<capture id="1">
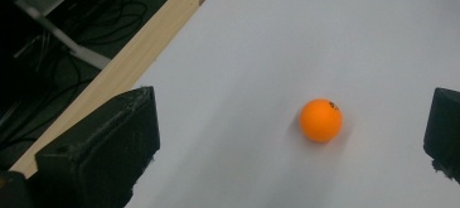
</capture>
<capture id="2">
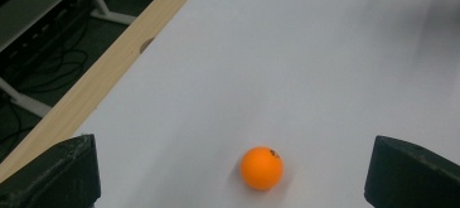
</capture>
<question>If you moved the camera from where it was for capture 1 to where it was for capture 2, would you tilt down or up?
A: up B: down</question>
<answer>A</answer>
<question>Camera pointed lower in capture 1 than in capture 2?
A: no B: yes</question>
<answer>B</answer>
